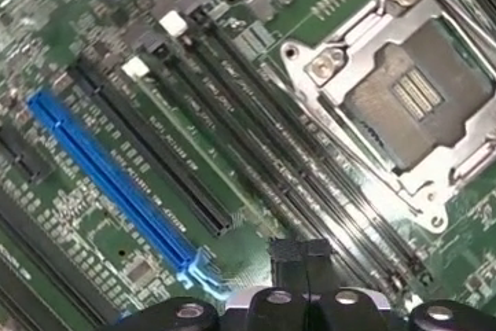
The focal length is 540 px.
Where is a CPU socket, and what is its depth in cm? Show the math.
Pixel: (410, 84)
Edges: (349, 18), (488, 164)
Apparent span = √((488 - 349)² + (164 - 18)²) = 202 px
Real span ≈ 8.4 cm
Distance = focal length × real span / apparent span = 540 × 8.4 / 202 = 22.5 cm
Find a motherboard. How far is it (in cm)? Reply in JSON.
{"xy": [324, 28], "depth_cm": 22.2}
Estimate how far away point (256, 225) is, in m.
0.225
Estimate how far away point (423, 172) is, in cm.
22.2
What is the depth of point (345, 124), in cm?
22.3
